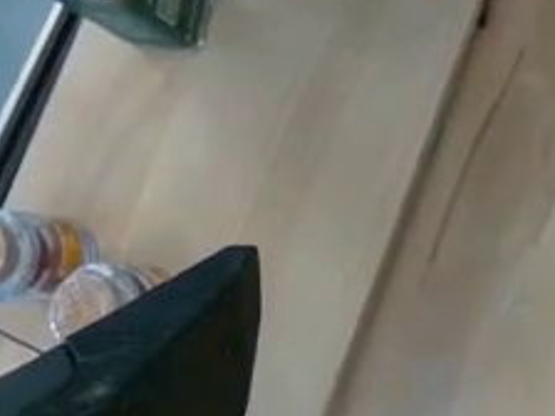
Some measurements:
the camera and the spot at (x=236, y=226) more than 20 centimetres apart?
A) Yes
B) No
A
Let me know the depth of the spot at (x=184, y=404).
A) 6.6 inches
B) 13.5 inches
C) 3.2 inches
C
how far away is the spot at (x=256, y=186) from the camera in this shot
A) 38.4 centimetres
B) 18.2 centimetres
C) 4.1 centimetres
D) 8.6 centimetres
A
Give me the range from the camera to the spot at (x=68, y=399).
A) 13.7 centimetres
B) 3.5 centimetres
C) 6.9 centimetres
C
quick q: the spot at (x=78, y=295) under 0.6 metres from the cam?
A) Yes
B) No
A
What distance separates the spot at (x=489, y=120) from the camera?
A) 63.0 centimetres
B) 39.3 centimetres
B
